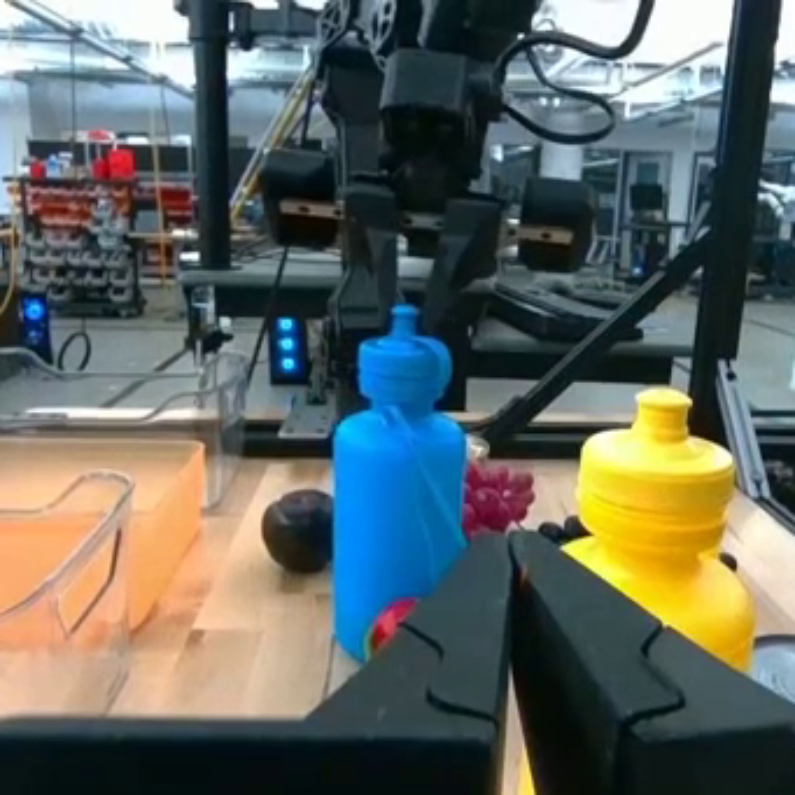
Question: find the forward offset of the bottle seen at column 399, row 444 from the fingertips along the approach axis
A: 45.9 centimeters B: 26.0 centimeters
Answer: B: 26.0 centimeters

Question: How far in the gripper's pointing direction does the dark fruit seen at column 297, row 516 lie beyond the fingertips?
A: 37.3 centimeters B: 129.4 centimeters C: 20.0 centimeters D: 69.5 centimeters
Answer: A: 37.3 centimeters

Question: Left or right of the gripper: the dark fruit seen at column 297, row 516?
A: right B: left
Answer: B: left

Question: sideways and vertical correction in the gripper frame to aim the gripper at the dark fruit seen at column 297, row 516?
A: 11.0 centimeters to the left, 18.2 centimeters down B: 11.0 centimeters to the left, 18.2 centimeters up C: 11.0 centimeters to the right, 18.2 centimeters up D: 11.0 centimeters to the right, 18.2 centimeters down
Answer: A: 11.0 centimeters to the left, 18.2 centimeters down

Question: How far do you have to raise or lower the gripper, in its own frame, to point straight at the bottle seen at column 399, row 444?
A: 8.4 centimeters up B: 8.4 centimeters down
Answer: B: 8.4 centimeters down

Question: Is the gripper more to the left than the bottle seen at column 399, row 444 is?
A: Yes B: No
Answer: B: No

